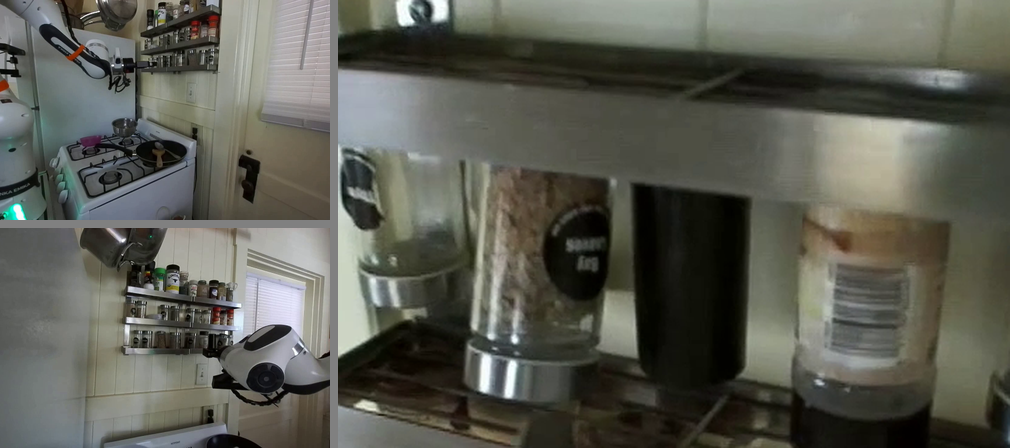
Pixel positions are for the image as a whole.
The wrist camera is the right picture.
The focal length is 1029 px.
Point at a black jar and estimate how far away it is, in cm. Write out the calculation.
Pixel: (689, 284)
Opposite edges: (635, 288), (748, 288)
Span in the image = 748 - 635 = 113 px
True span ~ 3.8 cm
Depth = focal length * true span / span in the image = 1029 * 3.8 / 113 = 34.6 cm
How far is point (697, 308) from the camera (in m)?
0.338
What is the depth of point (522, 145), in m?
0.306
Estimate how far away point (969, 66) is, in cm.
33.2
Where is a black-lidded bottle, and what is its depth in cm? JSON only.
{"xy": [864, 311], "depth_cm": 29.3}
